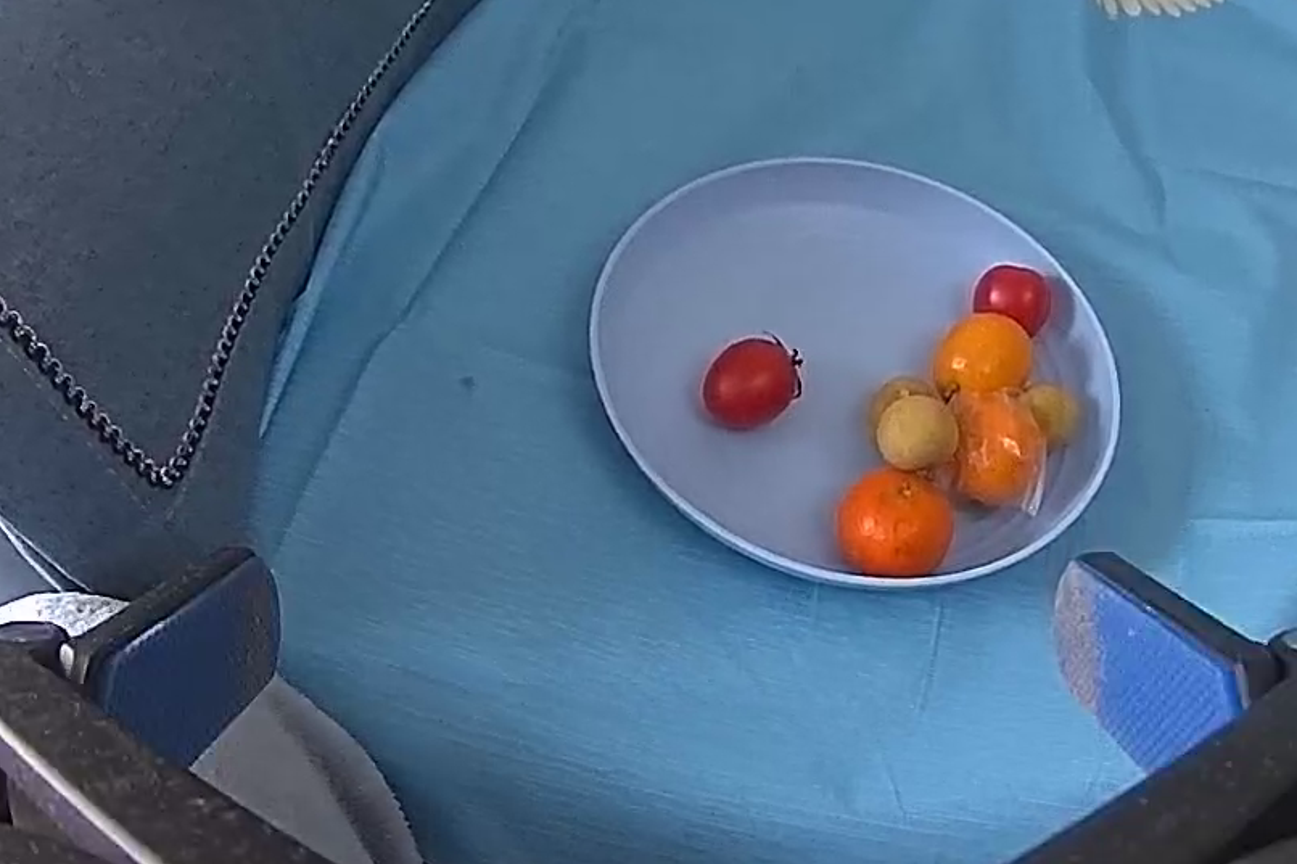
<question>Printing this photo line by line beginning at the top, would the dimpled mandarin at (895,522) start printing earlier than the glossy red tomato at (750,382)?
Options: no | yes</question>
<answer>no</answer>
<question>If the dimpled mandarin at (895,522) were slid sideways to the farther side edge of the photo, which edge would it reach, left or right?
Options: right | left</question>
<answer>left</answer>
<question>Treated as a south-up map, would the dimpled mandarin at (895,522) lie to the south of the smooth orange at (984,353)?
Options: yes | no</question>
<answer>no</answer>
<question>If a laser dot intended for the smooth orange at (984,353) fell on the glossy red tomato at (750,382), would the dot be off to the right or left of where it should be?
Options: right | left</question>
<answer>left</answer>
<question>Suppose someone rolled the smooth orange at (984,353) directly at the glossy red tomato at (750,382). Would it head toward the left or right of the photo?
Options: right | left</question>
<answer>left</answer>
